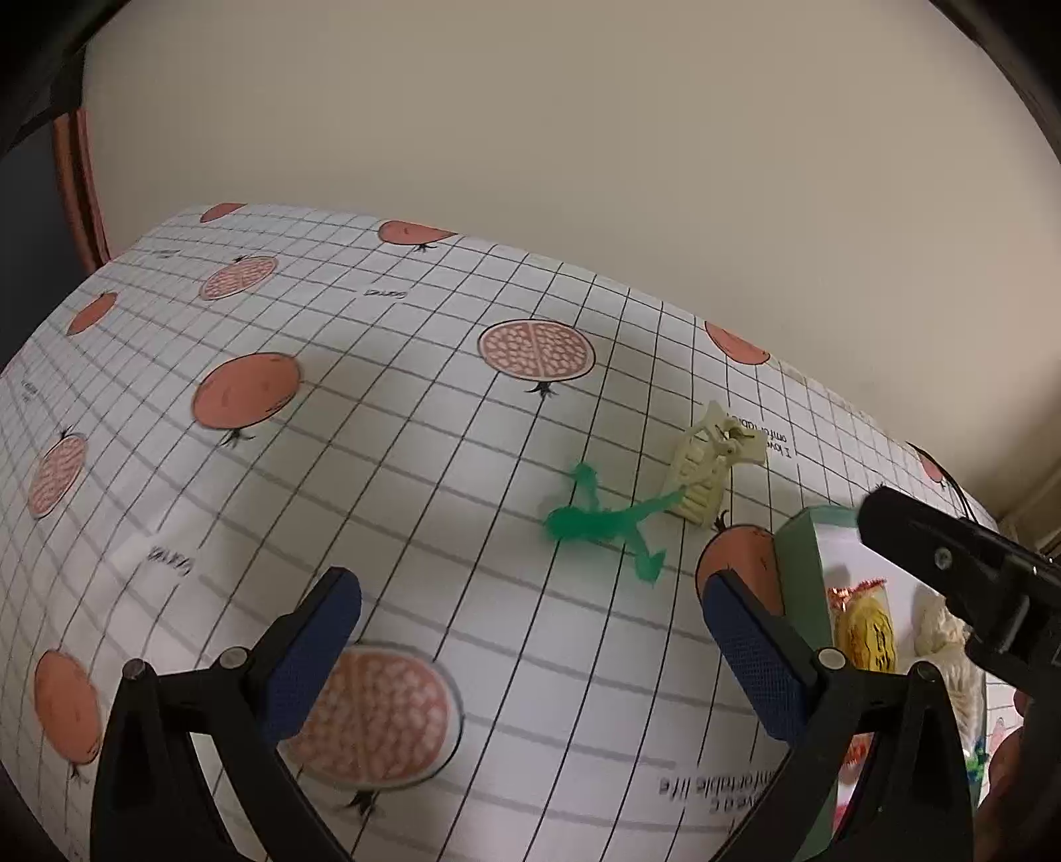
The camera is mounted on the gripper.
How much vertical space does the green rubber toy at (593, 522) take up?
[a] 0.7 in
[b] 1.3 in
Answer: [a]
